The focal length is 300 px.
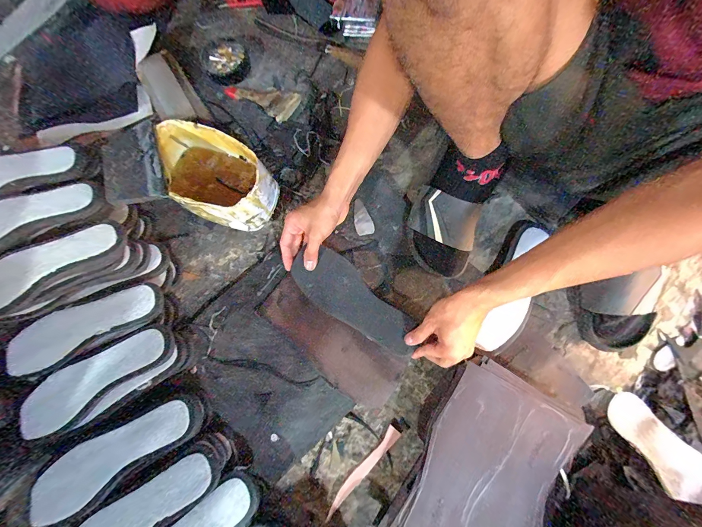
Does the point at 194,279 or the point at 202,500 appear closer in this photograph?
the point at 202,500

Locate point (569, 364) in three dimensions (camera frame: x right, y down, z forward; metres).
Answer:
(0.343, 0.158, 0.465)

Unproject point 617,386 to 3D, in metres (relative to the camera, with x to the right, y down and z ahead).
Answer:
(0.433, 0.200, 0.482)

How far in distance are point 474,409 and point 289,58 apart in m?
0.747

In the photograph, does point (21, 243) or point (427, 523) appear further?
point (21, 243)

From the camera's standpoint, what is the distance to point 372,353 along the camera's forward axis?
1.585 ft

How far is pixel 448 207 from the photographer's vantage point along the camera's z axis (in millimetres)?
477

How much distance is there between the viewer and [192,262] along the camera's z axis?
55.7cm

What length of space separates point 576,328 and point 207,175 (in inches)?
25.97

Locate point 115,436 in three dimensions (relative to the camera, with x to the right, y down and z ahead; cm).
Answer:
(-33.3, 24.5, 41.9)

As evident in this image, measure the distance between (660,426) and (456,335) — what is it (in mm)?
396

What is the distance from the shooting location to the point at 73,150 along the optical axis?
481mm

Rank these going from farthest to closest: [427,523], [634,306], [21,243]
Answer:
[21,243], [634,306], [427,523]

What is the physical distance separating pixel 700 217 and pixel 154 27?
925 mm

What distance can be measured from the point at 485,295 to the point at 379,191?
28.1 centimetres

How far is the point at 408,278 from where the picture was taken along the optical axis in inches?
20.01

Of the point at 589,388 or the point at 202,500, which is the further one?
the point at 589,388

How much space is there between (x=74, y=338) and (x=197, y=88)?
49.3 cm

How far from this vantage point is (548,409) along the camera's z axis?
40.3 centimetres

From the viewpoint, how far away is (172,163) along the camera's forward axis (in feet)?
1.735

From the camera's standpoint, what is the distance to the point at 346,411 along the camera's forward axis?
0.472m

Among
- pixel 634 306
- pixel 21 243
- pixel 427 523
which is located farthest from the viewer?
pixel 21 243

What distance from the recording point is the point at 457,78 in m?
0.222
